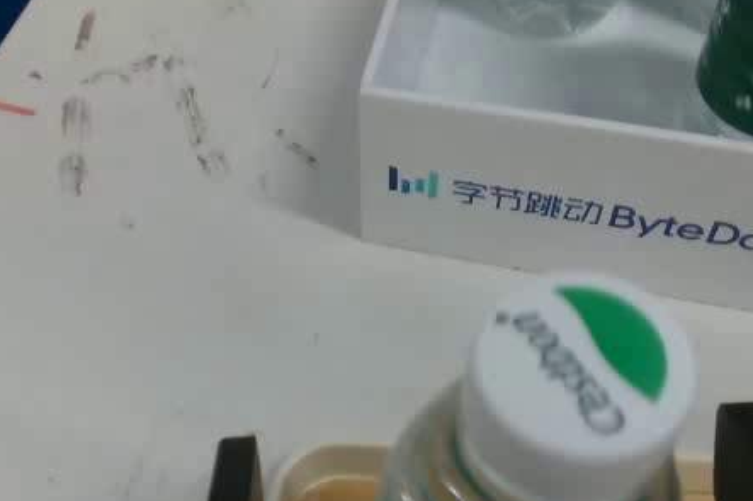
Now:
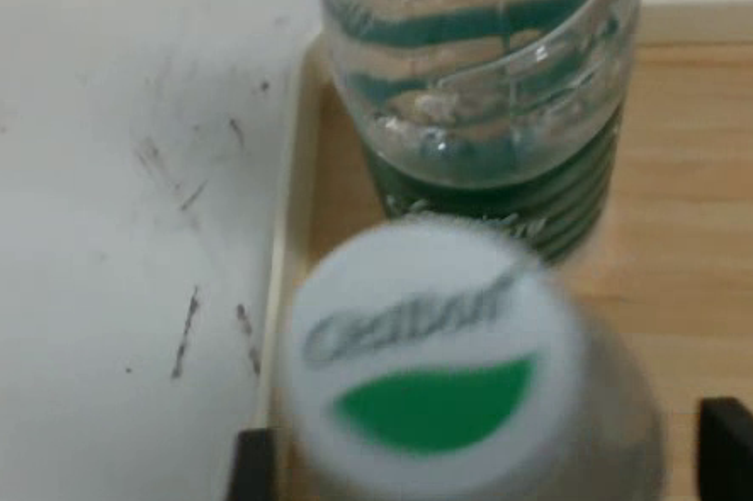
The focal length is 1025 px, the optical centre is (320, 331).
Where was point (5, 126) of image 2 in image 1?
out of view
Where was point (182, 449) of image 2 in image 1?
out of view
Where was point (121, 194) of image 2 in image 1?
out of view
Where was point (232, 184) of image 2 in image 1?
out of view
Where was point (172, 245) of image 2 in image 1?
out of view
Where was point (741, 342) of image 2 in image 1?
out of view
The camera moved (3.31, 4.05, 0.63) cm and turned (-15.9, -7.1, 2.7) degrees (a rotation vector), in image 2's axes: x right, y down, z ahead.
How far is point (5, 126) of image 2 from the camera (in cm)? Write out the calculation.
In image 1: out of view, so can't triangulate
Depth ~ 35.0 cm
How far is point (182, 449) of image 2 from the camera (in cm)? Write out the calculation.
In image 1: out of view, so can't triangulate
Depth ~ 30.8 cm
